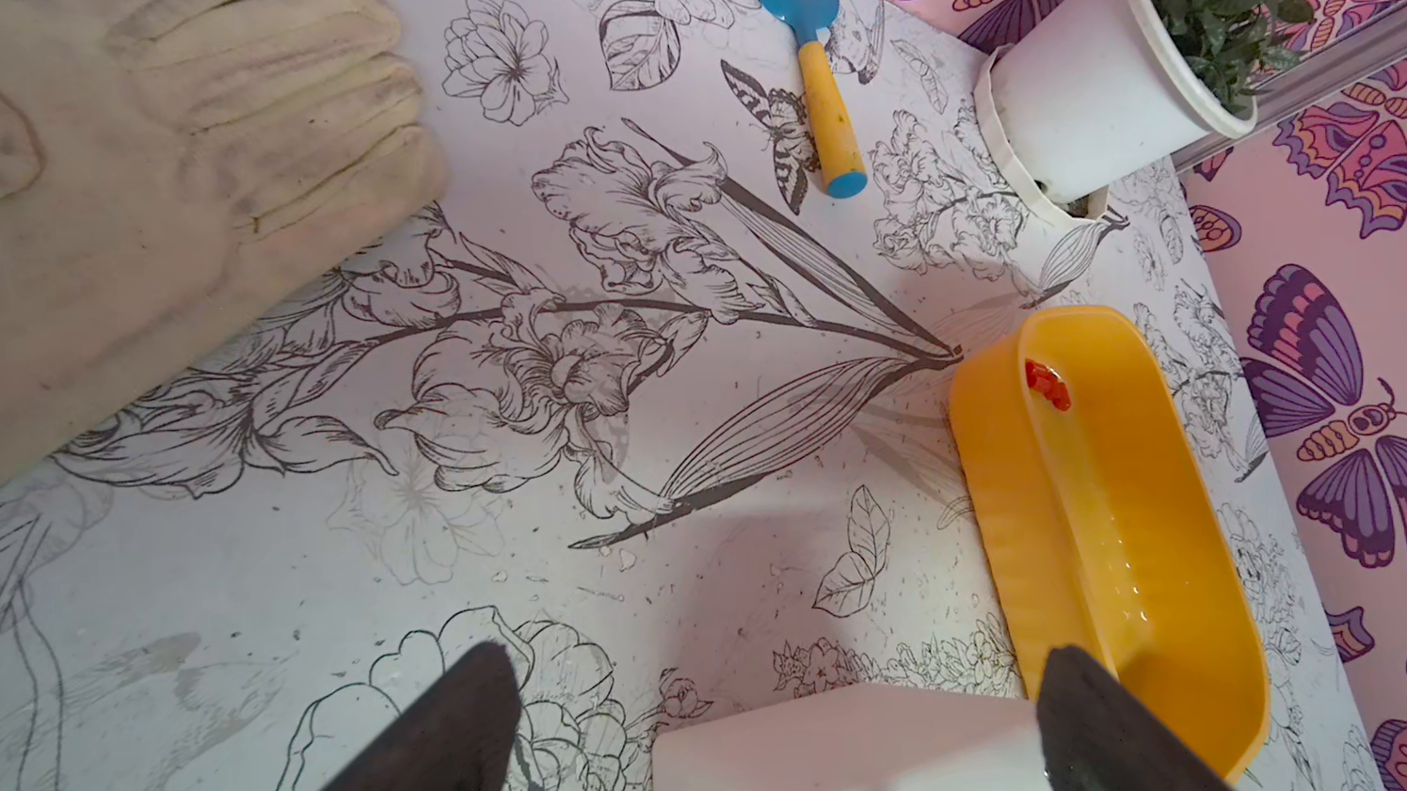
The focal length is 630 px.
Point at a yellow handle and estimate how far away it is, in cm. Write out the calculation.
Pixel: (835, 139)
Edge pixels: (807, 43), (851, 195)
Size in pixels = sqrt((851 - 807)^2 + (195 - 43)^2) = 158 px
Real size: about 10.5 cm
Distance from the camera = focal length * real size / size in pixels = 630 * 10.5 / 158 = 41.9 cm
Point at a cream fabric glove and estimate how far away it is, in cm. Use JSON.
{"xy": [169, 143], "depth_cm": 20.8}
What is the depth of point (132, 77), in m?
0.208
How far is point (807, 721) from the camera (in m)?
0.233
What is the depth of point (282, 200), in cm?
21.9
